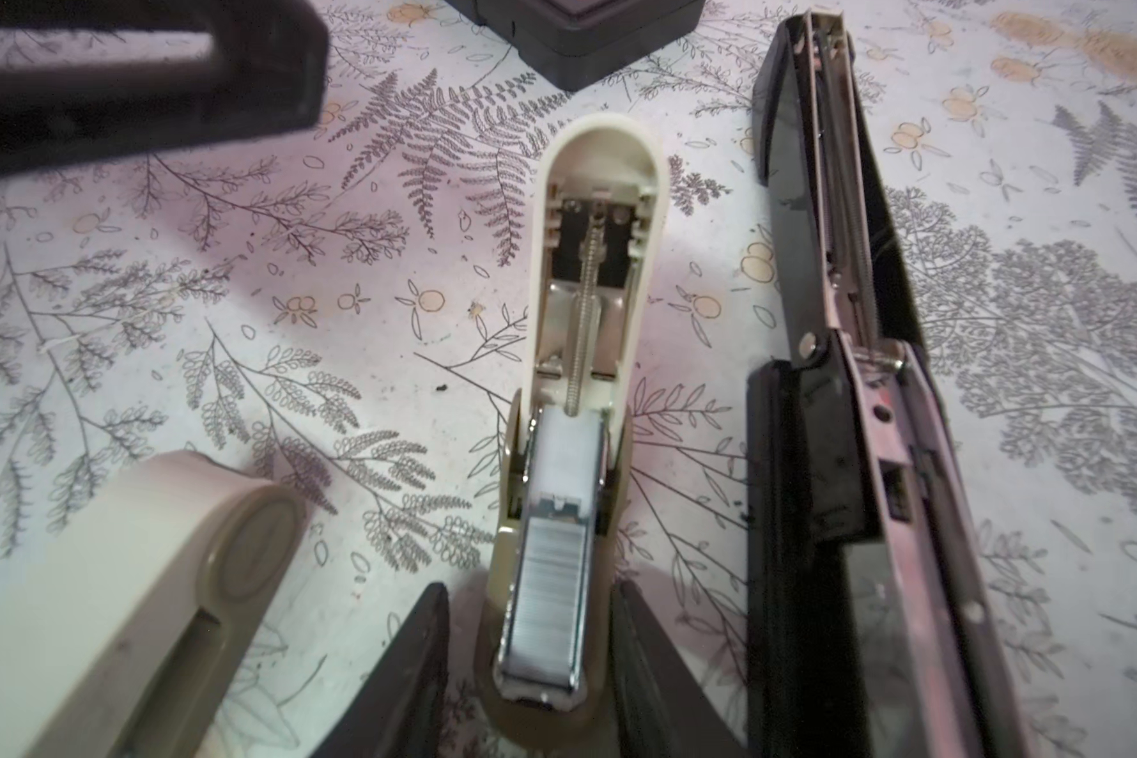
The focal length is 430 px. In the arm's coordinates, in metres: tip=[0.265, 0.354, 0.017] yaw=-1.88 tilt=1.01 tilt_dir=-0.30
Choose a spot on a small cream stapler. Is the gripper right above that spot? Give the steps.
Small cream stapler: at (96, 660)
Going straight down, the gripper lands at: (525, 608)
Error right in the image ≈ -0.066 m
Error up in the image ≈ -0.007 m
Image right, in the arm's axes = (cos(yaw), sin(yaw)) = (cos(-1.88), sin(-1.88)) = (-0.304, -0.953)
Image up, in the arm's axes = (-sin(yaw), cos(yaw)) = (0.953, -0.304)
Move = error right * image right + error up * image up = -0.066 * (-0.304, -0.953) + (-0.007) * (0.953, -0.304) = (0.013, 0.065) m
Target = tip + move = (0.265, 0.354) + (0.013, 0.065) = (0.278, 0.419) m
Distance to move = sqrt(0.013^2 + 0.065^2) = 0.066 m
Lined up (within 0.02 m)? 0.066 >= 0.02, so no
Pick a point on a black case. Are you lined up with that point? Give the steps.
Black case: at (573, 37)
Going straight down, the gripper lands at: (525, 608)
Error right in the image ≈ 0.021 m
Error up in the image ≈ 0.186 m
Image right, in the arm's axes = (cos(yaw), sin(yaw)) = (cos(-1.88), sin(-1.88)) = (-0.304, -0.953)
Image up, in the arm's axes = (-sin(yaw), cos(yaw)) = (0.953, -0.304)
Move = error right * image right + error up * image up = 0.021 * (-0.304, -0.953) + 0.186 * (0.953, -0.304) = (0.171, -0.077) m
Target = tip + move = (0.265, 0.354) + (0.171, -0.077) = (0.436, 0.277) m
Distance to move = sqrt(0.171^2 + (-0.077)^2) = 0.188 m
Lined up (within 0.02 m)? 0.188 >= 0.02, so no
